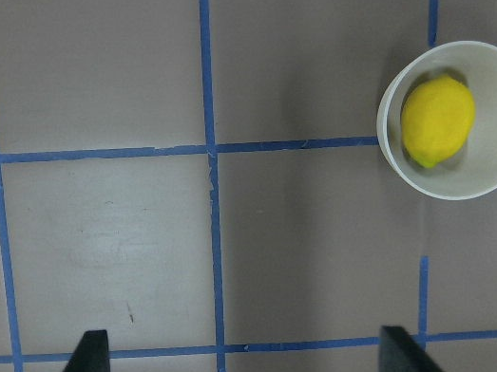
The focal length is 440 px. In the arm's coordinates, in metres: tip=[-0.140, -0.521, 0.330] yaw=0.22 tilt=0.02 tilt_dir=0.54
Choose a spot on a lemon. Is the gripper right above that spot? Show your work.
Lemon: at (437, 116)
Spot straight below the gripper: (214, 199)
Gap right in the picture ≈ 0.216 m
Gap up in the picture ≈ 0.085 m
Picture right, in the arm's axes = (cos(yaw), sin(yaw)) = (cos(0.22), sin(0.22)) = (0.976, 0.218)
Picture up, in the arm's axes = (-sin(yaw), cos(yaw)) = (-0.218, 0.976)
Move = gap right × picture right + gap up × picture up = 0.216 × (0.976, 0.218) + 0.085 × (-0.218, 0.976) = (0.192, 0.130) m
New position = tip + move = (-0.140, -0.521) + (0.192, 0.130) = (0.052, -0.391) m
Distance to move = √(0.192² + 0.130²) = 0.232 m
Lined up (within 0.02 m)? 0.232 ≥ 0.02, so no
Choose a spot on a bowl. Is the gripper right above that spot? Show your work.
Bowl: at (477, 170)
Spot straight below the gripper: (214, 199)
Gap right in the picture ≈ 0.271 m
Gap up in the picture ≈ 0.029 m
Picture right, in the arm's axes = (cos(yaw), sin(yaw)) = (cos(0.22), sin(0.22)) = (0.976, 0.218)
Picture up, in the arm's axes = (-sin(yaw), cos(yaw)) = (-0.218, 0.976)
Move = gap right × picture right + gap up × picture up = 0.271 × (0.976, 0.218) + 0.029 × (-0.218, 0.976) = (0.258, 0.087) m
New position = tip + move = (-0.140, -0.521) + (0.258, 0.087) = (0.118, -0.434) m
Distance to move = √(0.258² + 0.087²) = 0.272 m
Lined up (within 0.02 m)? 0.272 ≥ 0.02, so no
